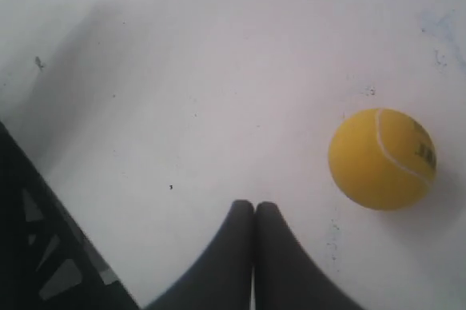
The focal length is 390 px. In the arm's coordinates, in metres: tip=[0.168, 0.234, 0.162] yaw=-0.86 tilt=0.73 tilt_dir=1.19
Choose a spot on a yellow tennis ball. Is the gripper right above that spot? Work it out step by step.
Yellow tennis ball: pixel (382, 161)
Going straight down, the gripper lands at: (338, 237)
Gap right in the picture ~ 0.034 m
Gap up in the picture ~ 0.037 m
Picture right, in the arm's axes = (cos(yaw), sin(yaw)) = (cos(-0.86), sin(-0.86)) = (0.652, -0.758)
Picture up, in the arm's axes = (-sin(yaw), cos(yaw)) = (0.758, 0.652)
Move = gap right * picture right + gap up * picture up = 0.034 * (0.652, -0.758) + 0.037 * (0.758, 0.652) = (0.050, -0.002) m
Target = tip + move = (0.168, 0.234) + (0.050, -0.002) = (0.218, 0.232) m
Length of the move = sqrt(0.050**2 + (-0.002)**2) = 0.050 m
Lined up (within 0.02 m)? 0.050 >= 0.02, so no
